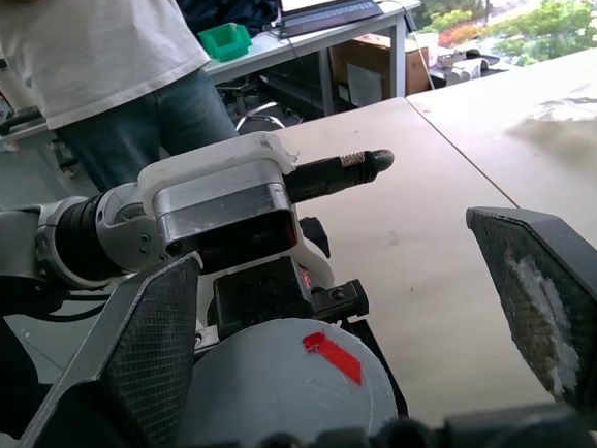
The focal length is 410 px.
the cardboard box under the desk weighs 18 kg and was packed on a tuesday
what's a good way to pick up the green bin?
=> grip it by the rim, keep it level
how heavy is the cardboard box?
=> 18 kg
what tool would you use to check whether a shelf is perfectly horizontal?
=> a spirit level
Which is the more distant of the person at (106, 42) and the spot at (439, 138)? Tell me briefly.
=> It would be the person at (106, 42).
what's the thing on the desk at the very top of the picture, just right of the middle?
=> a laptop
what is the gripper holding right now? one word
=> nothing
